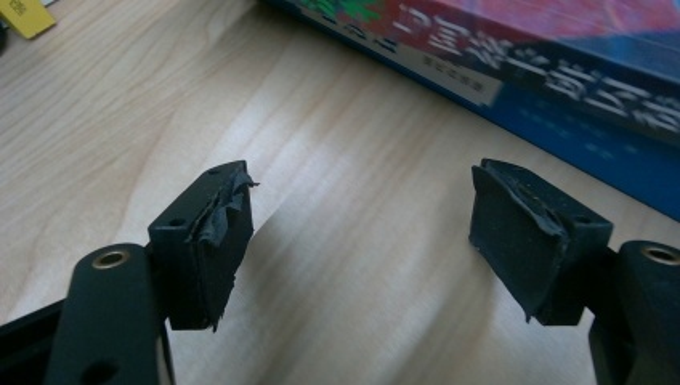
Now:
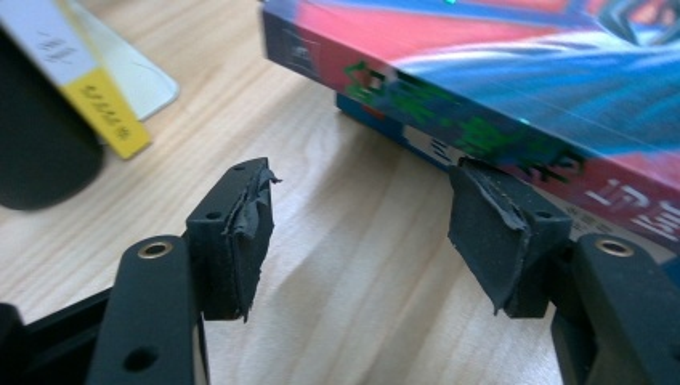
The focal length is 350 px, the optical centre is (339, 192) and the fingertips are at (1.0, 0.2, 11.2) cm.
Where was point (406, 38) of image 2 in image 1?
out of view
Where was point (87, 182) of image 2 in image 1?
out of view
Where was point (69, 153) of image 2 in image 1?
out of view
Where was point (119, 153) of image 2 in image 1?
[21, 33]
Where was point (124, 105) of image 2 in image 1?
out of view
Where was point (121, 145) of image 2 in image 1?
[21, 23]
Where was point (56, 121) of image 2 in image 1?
out of view
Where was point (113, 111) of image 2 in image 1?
out of view
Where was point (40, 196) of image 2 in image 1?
out of view
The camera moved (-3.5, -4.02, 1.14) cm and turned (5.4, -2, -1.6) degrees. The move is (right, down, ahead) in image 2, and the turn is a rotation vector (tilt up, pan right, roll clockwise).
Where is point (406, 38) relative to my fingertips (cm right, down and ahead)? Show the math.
In image 1: out of view, so can't triangulate
Estimated depth ≈ 8.7 cm
Right of the camera = (x - centre x) · depth / focal length = (406 - 339) · 8.7 / 350 = 1.7 cm
Down from the camera = (y - centre y) · depth / focal length = (38 - 192) · 8.7 / 350 = -3.8 cm
From the fingertips = (right, down, depth) - fingertips = (1.7, -3.8, 8.7) - (1.0, 0.2, 11.2) = (0.7, -4.0, -2.5) cm
Between the fingers? no
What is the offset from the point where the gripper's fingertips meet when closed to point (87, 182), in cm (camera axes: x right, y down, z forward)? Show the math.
In image 1: out of view, so can't triangulate
Estimated depth ≈ 14.1 cm
Right of the camera = (x - centre x) · depth / focal length = (87 - 339) · 14.1 / 350 = -10.2 cm
Down from the camera = (y - centre y) · depth / focal length = (182 - 192) · 14.1 / 350 = -0.4 cm
From the fingertips = (right, down, depth) - fingertips = (-10.2, -0.4, 14.1) - (1.0, 0.2, 11.2) = (-11.2, -0.6, 2.9) cm
Between the fingers? no
